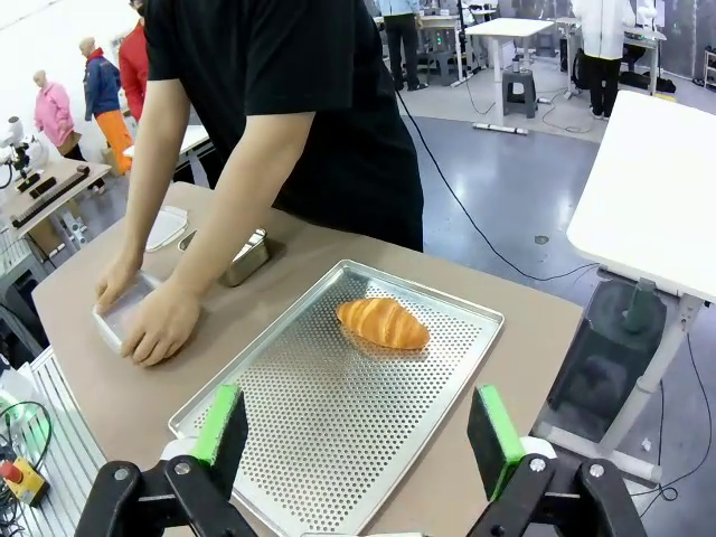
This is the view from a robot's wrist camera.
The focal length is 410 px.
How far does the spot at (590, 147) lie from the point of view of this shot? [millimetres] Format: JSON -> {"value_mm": 2768}
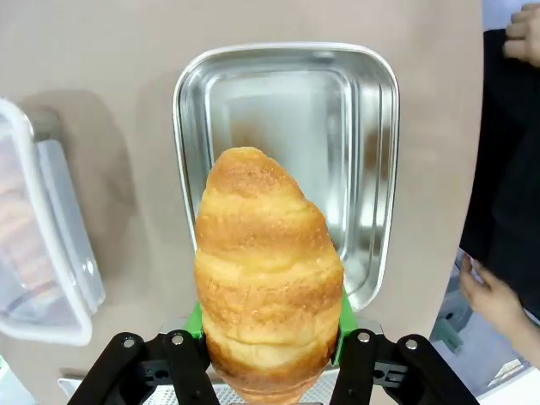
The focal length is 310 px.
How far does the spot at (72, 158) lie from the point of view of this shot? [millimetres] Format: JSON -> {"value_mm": 207}
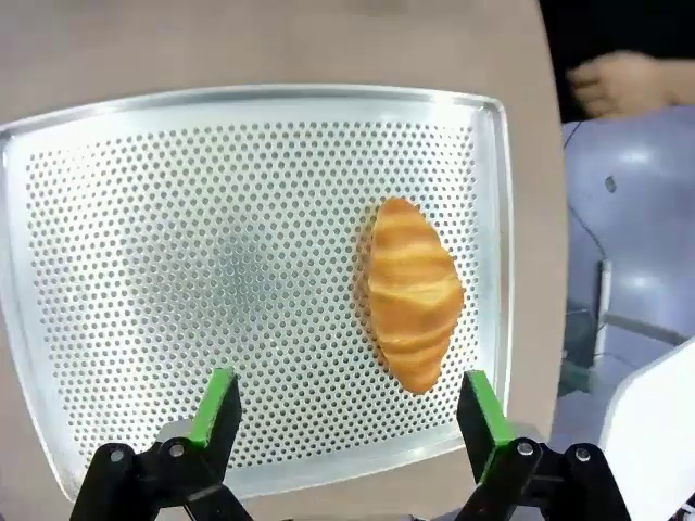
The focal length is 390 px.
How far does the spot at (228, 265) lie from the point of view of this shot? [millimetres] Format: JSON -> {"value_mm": 259}
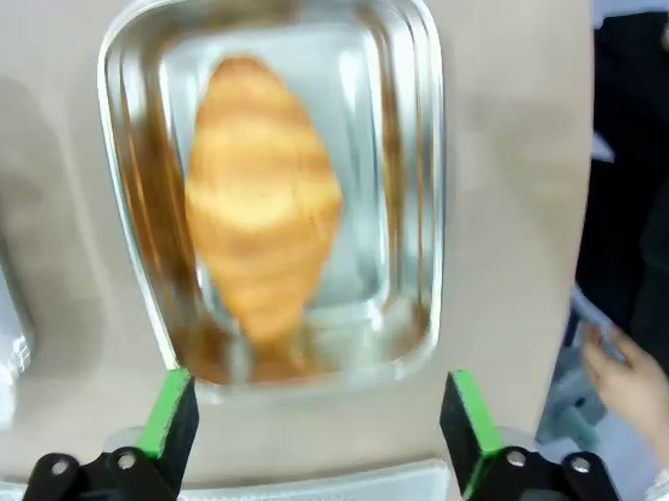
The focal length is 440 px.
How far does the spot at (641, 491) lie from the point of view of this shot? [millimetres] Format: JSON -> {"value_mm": 2078}
